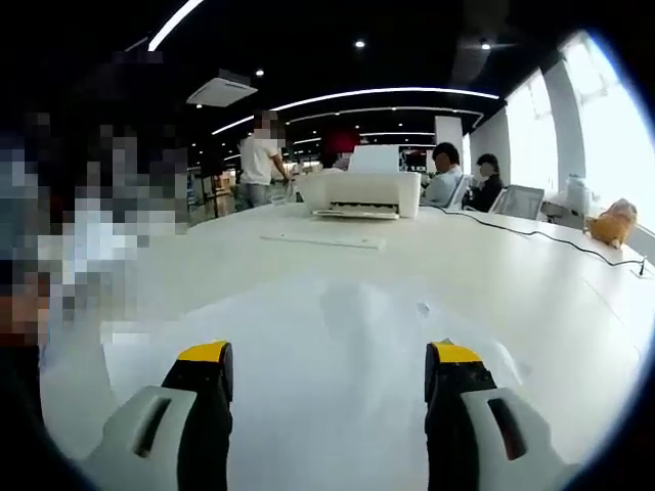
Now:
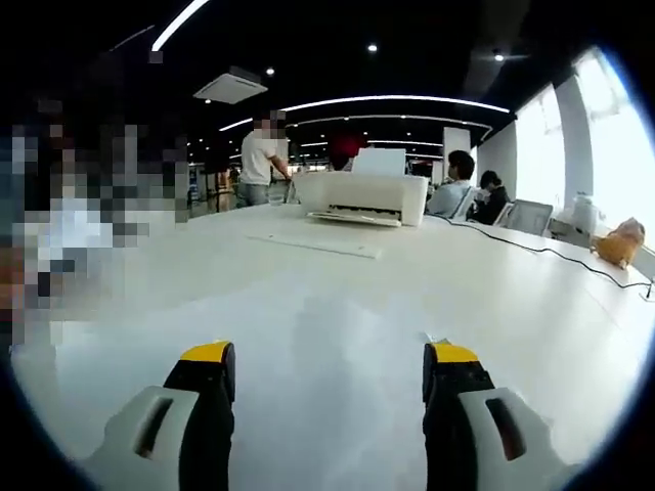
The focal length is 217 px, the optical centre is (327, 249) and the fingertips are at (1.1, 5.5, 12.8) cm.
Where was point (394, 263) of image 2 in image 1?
[395, 255]
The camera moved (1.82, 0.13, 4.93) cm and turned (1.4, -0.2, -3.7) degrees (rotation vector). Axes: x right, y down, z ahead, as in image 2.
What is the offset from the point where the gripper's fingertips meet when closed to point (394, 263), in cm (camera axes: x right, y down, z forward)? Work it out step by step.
Same point in image 1: (395, 255)
Lens distortion: small
With the camera's turn undone = (395, 255) rotated by (-1.4, 0.2, 3.7) degrees = (395, 265)
Disparity in y = 265 - 263 = 2 px, too small to triangulate
Depth by eye ≈ 32.3 cm
Right of the camera ≈ 10.3 cm
Down from the camera ≈ 2.2 cm
From the fingertips = (right, down, depth) - fingertips = (10.3, 2.2, 32.3) - (1.1, 5.5, 12.8) = (9.2, -3.3, 19.5) cm
Between the fingers? no
